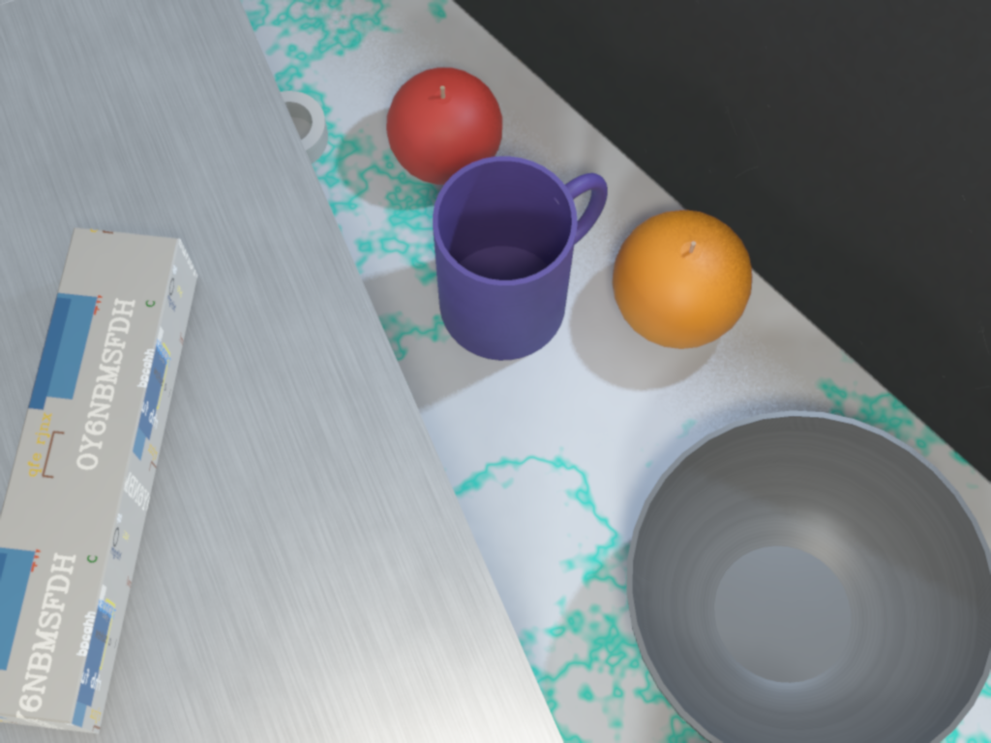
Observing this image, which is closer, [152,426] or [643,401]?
[152,426]

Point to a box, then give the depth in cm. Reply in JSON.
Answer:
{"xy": [87, 473], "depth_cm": 50.4}

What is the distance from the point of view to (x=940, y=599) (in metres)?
0.727

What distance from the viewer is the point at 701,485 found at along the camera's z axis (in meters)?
0.747

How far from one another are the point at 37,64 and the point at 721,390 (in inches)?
17.04

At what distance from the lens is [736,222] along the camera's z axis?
1.081m

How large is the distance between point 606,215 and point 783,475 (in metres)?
0.209

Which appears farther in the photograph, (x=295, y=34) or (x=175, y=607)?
(x=295, y=34)

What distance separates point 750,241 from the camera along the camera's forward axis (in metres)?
1.085

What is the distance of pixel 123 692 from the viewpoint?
1.679 ft

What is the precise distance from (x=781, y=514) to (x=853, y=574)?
0.174 ft

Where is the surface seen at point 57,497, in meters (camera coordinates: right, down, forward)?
(-0.167, 0.048, 0.501)

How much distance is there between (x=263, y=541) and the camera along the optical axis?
53.3 cm

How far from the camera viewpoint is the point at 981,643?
687mm

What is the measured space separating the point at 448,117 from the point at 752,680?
0.377 meters

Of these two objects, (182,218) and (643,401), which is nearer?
(182,218)

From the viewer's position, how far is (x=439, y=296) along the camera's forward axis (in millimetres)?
793

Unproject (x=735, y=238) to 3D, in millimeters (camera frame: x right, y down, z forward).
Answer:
(141, -78, 774)
